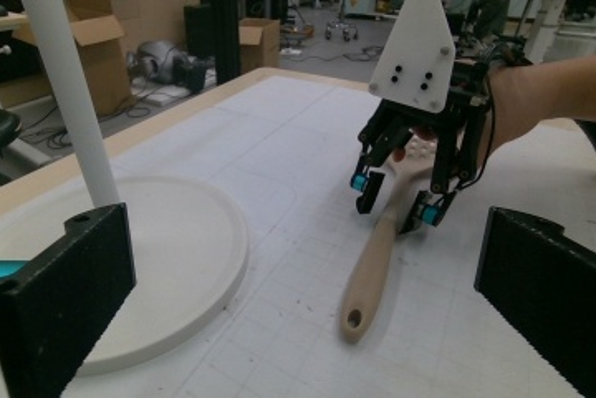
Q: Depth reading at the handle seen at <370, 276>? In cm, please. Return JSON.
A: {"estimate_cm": 25.6}
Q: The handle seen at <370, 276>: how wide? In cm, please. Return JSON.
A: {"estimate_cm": 2.3}
